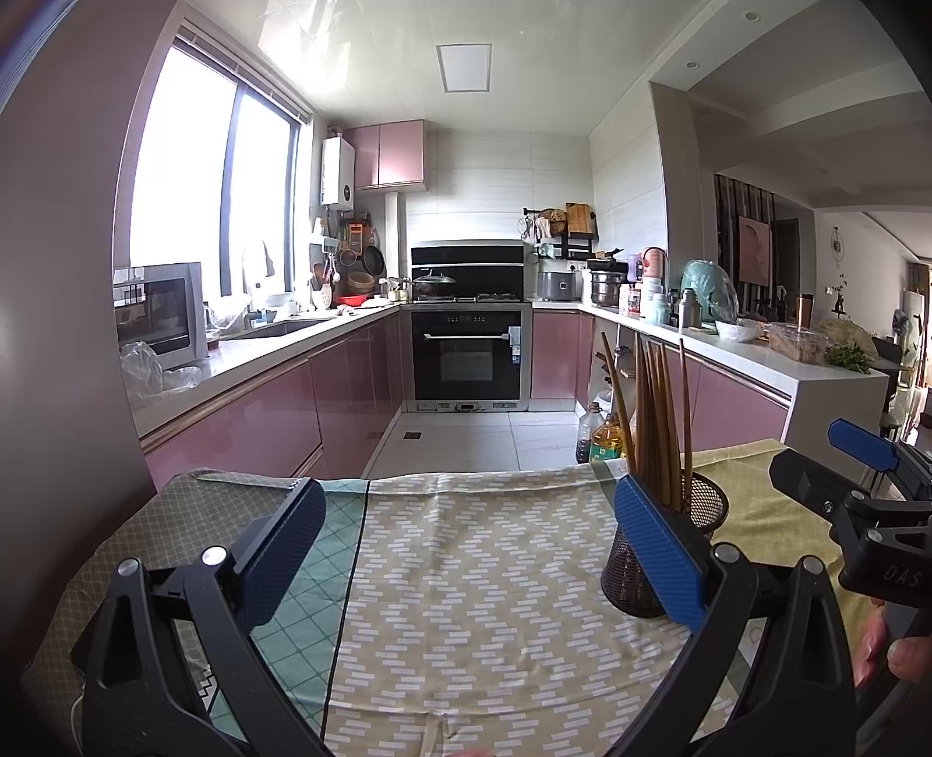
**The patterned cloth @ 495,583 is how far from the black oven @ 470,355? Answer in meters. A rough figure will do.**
2.27

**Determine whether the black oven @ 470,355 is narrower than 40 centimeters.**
no

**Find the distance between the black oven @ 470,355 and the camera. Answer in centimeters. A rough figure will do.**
252

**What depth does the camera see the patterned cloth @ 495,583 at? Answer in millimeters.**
273

